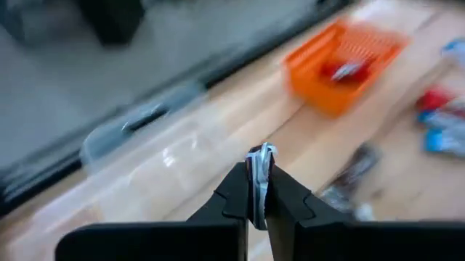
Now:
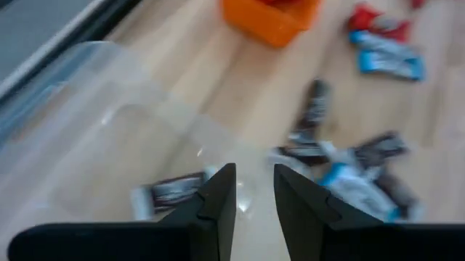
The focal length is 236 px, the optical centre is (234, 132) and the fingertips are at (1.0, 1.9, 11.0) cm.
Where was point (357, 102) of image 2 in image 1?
[414, 179]
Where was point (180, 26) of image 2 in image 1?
[254, 93]
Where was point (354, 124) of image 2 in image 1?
[406, 198]
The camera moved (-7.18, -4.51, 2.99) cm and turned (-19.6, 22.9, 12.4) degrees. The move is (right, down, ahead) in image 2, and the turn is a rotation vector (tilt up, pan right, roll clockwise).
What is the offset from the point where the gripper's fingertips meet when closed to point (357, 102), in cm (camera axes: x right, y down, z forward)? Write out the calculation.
Same point in image 1: (414, 179)
Lens distortion: small
Corrected for the turn = (414, 179) rotated by (19.6, -22.9, -12.4) degrees = (293, 72)
Shift in x = 293 - 357 = -64 px
Pixels from centre = 293 - 234 = 59 px
Depth = (focal length · move right - pixels from centre · move ahead) / shift = (236 · (-7.18) - 59 · 2.99) / (-64) = (-1694.48 - 176.41) / (-64) = -1870.89 / (-64) = 29.2 cm
Right of the camera = (x - centre x) · depth / focal length = (357 - 234) · 29.2 / 236 = 15.2 cm
Down from the camera = (y - centre y) · depth / focal length = (102 - 132) · 29.2 / 236 = -3.7 cm
From the fingertips = (right, down, depth) - fingertips = (15.2, -3.7, 29.2) - (1.0, 1.9, 11.0) = (14.2, -5.6, 18.2) cm
Between the fingers? no
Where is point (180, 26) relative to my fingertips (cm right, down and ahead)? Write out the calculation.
Same point in image 1: (254, 93)
Lens distortion: small
Corrected for the turn = (254, 93) rotated by (19.6, -22.9, -12.4) degrees = (132, 3)
Shift in x = 132 - 180 = -48 px
Pixels from centre = 132 - 234 = -102 px
Depth = (focal length · move right - pixels from centre · move ahead) / shift = (236 · (-7.18) - (-102) · 2.99) / (-48) = (-1694.48 - (-304.98)) / (-48) = -1389.5 / (-48) = 28.9 cm
Right of the camera ≈ -6.6 cm
Down from the camera ≈ -13.1 cm
From the fingertips = (right, down, depth) - fingertips = (-6.6, -13.1, 28.9) - (1.0, 1.9, 11.0) = (-7.6, -15.0, 17.9) cm
Between the fingers? no
